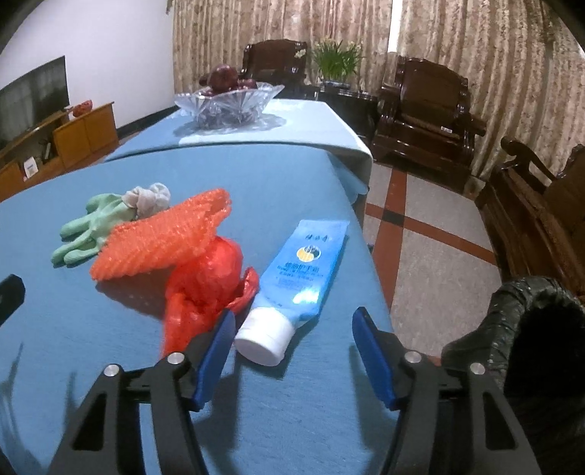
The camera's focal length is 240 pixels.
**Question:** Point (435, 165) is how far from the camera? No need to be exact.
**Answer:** 145 centimetres

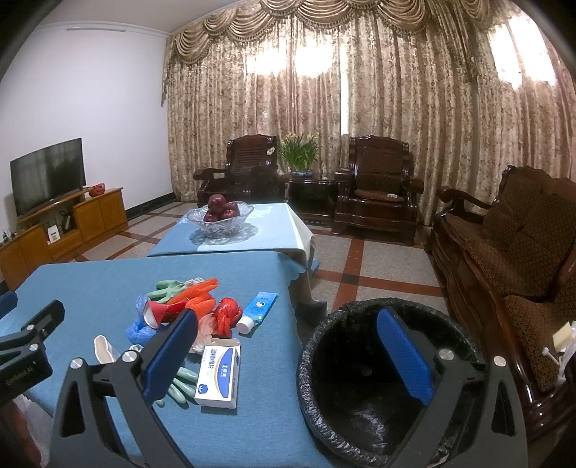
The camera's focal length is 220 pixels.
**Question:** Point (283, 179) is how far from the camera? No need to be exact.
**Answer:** 227 centimetres

